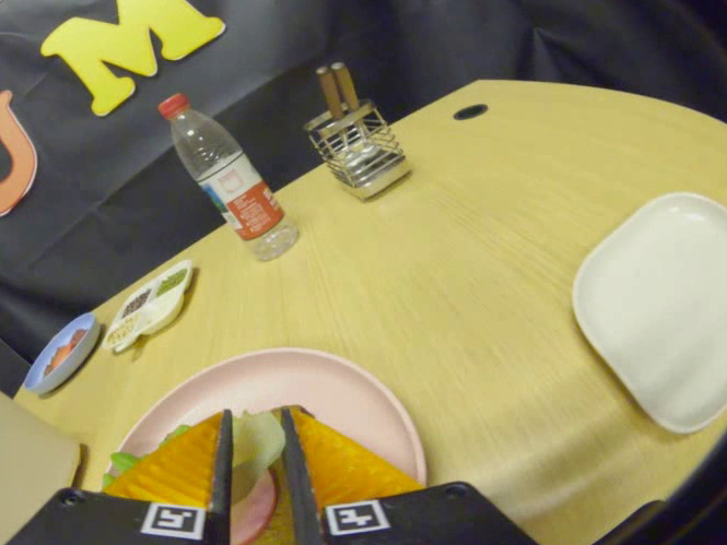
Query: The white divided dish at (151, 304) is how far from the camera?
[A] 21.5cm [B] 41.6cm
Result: B
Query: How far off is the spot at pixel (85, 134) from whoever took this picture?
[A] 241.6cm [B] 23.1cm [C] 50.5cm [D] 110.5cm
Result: C
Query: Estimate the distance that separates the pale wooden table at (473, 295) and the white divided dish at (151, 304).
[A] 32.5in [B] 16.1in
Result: B
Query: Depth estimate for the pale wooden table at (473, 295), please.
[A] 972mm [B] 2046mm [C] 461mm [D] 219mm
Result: D
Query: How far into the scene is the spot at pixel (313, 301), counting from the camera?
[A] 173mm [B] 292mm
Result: B
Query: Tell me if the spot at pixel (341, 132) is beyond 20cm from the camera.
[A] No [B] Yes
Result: B
